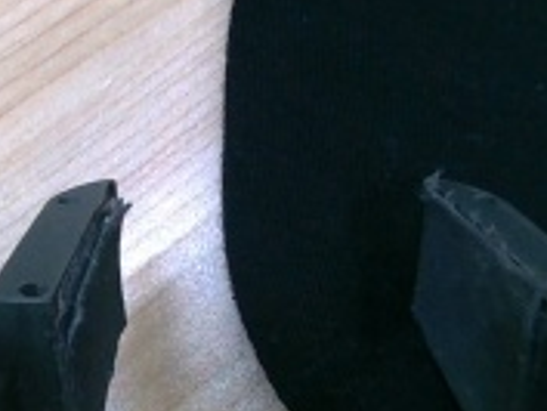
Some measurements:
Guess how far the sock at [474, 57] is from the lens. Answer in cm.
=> 12cm.
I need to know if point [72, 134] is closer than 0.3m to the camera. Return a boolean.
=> True
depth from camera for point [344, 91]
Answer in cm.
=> 12cm.
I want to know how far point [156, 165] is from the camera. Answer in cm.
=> 13cm.
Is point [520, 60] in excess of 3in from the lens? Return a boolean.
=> True
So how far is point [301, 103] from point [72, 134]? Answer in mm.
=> 46mm.
